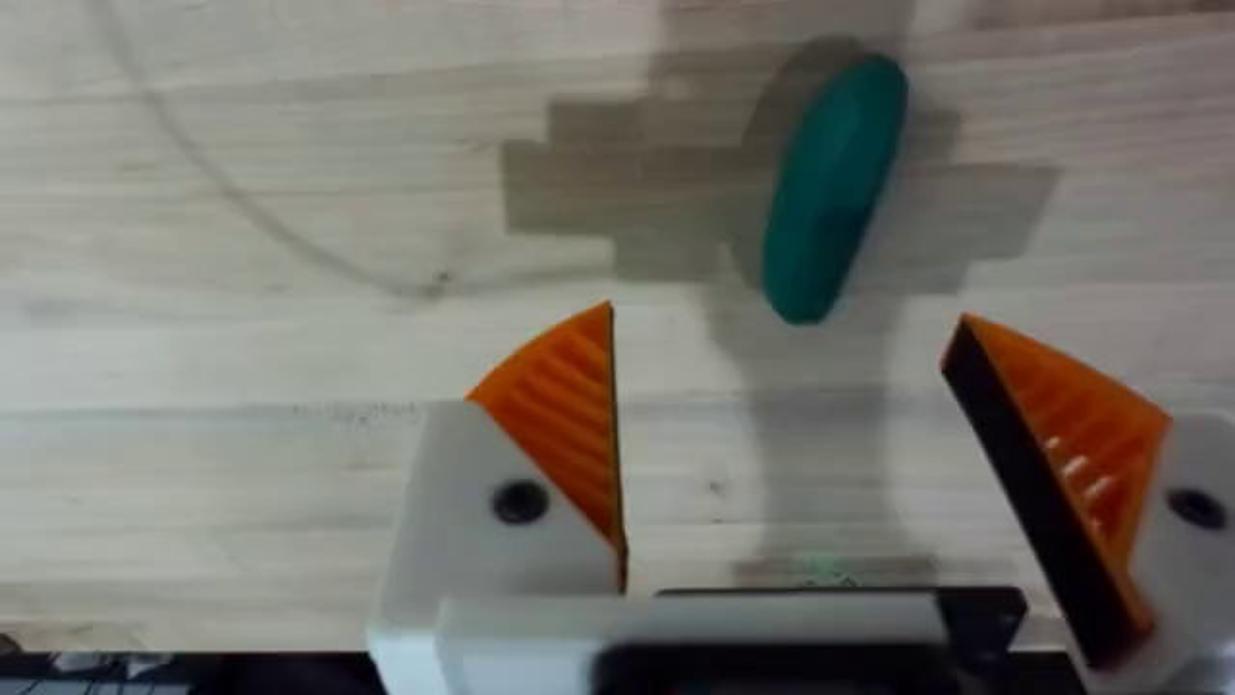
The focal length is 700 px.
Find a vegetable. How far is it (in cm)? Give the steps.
Pixel: (832, 184)
Edges: (775, 310), (881, 55)
Size in pixels = sqrt((881 - 775)^2 + (310 - 55)^2) = 276 px
Actual size ≈ 8.0 cm
Depth = focal length * actual size / size in pixels = 700 * 8.0 / 276 = 20.3 cm
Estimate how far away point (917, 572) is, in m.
0.318
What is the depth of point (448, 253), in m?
0.251
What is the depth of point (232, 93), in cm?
22.7
